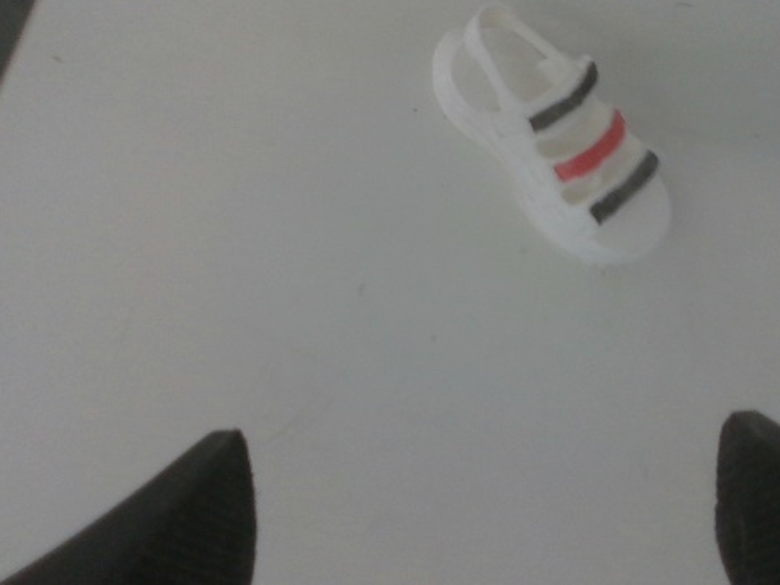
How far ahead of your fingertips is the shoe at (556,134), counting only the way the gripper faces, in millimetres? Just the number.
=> 212
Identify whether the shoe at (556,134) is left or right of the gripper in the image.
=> right
